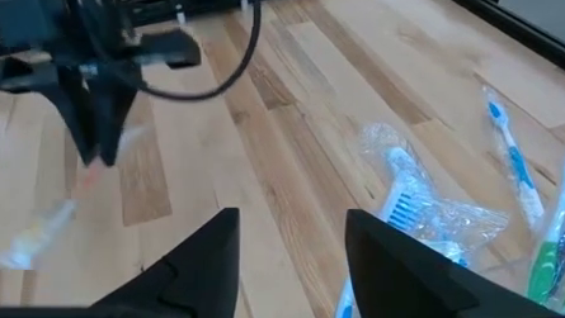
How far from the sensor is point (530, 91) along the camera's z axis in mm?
497

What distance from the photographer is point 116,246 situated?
0.36 meters

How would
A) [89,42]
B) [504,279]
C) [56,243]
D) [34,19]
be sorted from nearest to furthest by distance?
[34,19] → [89,42] → [504,279] → [56,243]

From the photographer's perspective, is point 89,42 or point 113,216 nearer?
point 89,42

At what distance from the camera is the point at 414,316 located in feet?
0.23

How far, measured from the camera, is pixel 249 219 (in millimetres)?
375

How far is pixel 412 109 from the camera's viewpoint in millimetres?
479

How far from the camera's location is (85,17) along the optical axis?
278mm

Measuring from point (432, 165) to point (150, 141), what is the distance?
299mm

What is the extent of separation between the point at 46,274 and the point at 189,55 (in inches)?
8.73

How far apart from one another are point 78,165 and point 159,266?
0.41m

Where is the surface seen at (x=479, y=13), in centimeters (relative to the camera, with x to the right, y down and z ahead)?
(29.2, -21.7, 63.0)

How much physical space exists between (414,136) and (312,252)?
18.3cm

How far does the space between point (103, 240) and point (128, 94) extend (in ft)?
0.44

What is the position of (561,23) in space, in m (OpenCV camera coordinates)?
(1.522, -0.743, 2.340)

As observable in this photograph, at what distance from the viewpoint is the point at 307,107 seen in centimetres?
48.9

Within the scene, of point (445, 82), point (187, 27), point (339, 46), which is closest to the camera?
point (445, 82)

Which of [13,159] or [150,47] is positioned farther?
[13,159]

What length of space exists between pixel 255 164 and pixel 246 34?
0.898ft

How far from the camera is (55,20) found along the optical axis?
26.8 centimetres

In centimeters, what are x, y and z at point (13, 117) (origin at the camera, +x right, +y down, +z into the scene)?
(-33.8, -5.3, 49.3)

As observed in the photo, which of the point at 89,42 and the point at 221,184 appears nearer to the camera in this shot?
the point at 89,42

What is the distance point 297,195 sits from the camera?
39.4cm
